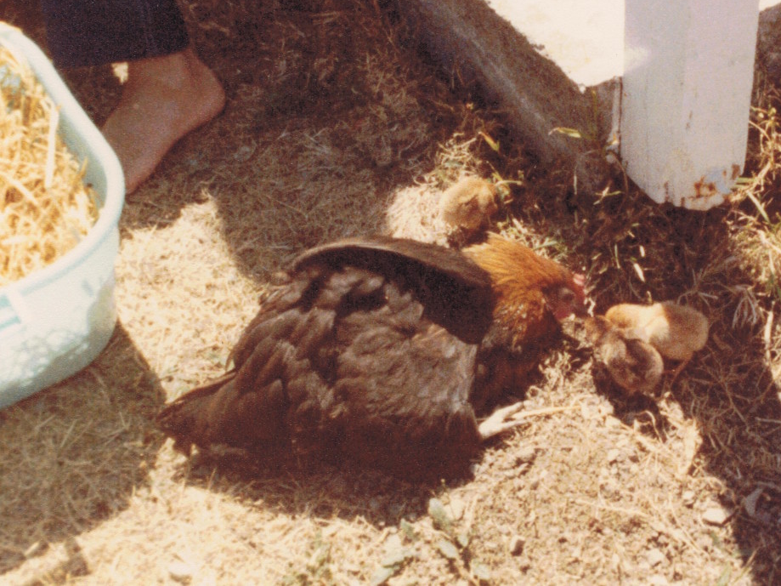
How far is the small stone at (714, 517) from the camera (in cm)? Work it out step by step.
Opposite edges: (701, 515), (730, 515)
True size ≈ 8.5 cm
Size in the image = 730 − 701 = 29 px
Focal length ≈ 720 px
Distance = focal length × true size ÷ size in the image = 720 × 8.5 ÷ 29 = 211.0 cm
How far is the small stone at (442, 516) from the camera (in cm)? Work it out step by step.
Opposite edges: (428, 501), (449, 530)
True size ≈ 10.9 cm
Size in the image = √((449 − 428)² + (530 − 501)²) = 36 px
Distance = focal length × true size ÷ size in the image = 720 × 10.9 ÷ 36 = 218.0 cm
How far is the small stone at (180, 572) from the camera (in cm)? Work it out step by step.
Opposite edges: (167, 572), (193, 572)
True size ≈ 7.7 cm
Size in the image = 193 − 167 = 26 px
Distance = focal length × true size ÷ size in the image = 720 × 7.7 ÷ 26 = 213.2 cm
